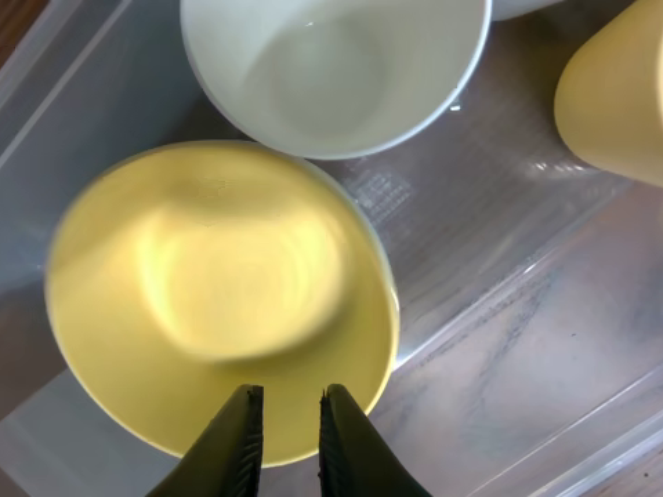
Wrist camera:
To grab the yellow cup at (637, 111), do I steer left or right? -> Right
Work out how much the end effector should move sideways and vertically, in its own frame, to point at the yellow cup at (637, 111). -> Right 96 mm / up 53 mm
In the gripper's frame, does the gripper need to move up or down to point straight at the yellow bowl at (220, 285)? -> Down
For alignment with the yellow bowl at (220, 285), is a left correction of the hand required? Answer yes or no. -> Yes
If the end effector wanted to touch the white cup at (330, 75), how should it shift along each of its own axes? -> Right 21 mm / up 55 mm / forward 131 mm
